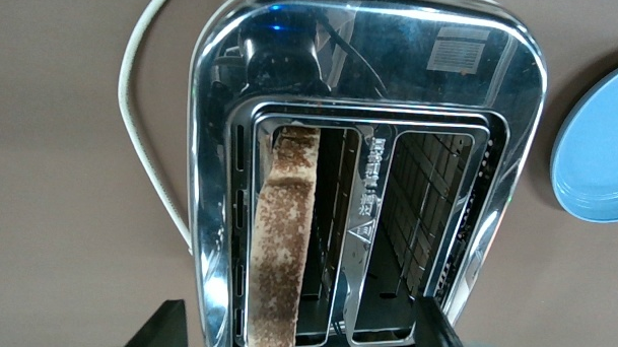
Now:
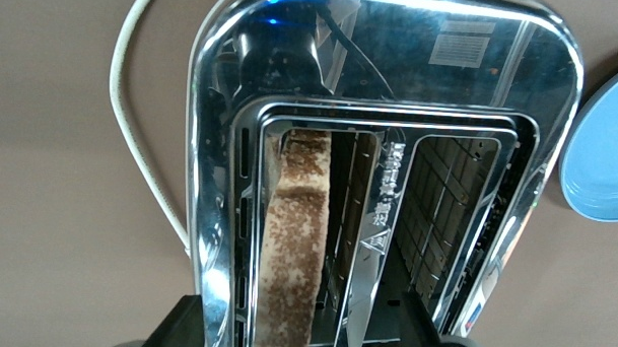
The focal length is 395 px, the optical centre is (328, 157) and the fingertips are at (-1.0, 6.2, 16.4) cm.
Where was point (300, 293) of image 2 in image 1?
[287, 270]
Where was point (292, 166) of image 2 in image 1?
[282, 159]
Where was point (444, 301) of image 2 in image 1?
[429, 292]
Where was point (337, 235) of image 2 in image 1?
[329, 229]
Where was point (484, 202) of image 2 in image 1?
[462, 194]
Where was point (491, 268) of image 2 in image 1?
[473, 260]
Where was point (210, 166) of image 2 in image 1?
[209, 160]
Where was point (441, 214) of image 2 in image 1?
[428, 209]
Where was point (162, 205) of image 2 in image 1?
[167, 206]
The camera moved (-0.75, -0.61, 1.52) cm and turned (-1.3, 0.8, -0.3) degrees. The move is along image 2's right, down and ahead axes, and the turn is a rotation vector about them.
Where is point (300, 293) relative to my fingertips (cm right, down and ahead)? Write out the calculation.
Same point in image 1: (287, 270)
Lens distortion: small
Corrected for the turn = (287, 270) rotated by (1.3, -0.8, 0.3) degrees = (281, 260)
Shift in y = 260 - 293 = -33 px
Pixels from centre = 260 - 157 = 103 px
Depth = (focal length * move down - pixels from centre * move ahead) / shift = (395 * (-0.61) - 103 * 1.52) / (-33) = (-240.95 - 156.56) / (-33) = -397.51 / (-33) = 12.0 cm
Right of the camera = (x - centre x) * depth / focal length = (300 - 328) * 12.0 / 395 = -0.9 cm
Down from the camera = (y - centre y) * depth / focal length = (293 - 157) * 12.0 / 395 = 4.1 cm
From the fingertips = (right, down, depth) - fingertips = (-0.9, 4.1, 12.0) - (-1.0, 6.2, 16.4) = (0.1, -2.1, -4.4) cm
Would the fingertips close on that exact spot? no
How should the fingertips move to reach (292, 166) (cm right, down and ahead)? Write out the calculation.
Same point in image 1: (282, 159)
Lens distortion: small
Corrected for the turn = (282, 159) rotated by (1.3, -0.8, 0.3) degrees = (276, 150)
Shift in x = 276 - 292 = -16 px
Pixels from centre = 276 - 328 = -52 px
Depth = (focal length * move right - pixels from centre * move ahead) / shift = (395 * (-0.75) - (-52) * 1.52) / (-16) = (-296.25 - (-79.04)) / (-16) = -217.21 / (-16) = 13.6 cm
Right of the camera = (x - centre x) * depth / focal length = (292 - 328) * 13.6 / 395 = -1.2 cm
Down from the camera = (y - centre y) * depth / focal length = (166 - 157) * 13.6 / 395 = 0.3 cm
From the fingertips = (right, down, depth) - fingertips = (-1.2, 0.3, 13.6) - (-1.0, 6.2, 16.4) = (-0.2, -5.9, -2.8) cm
Would the fingertips close on that exact spot? no
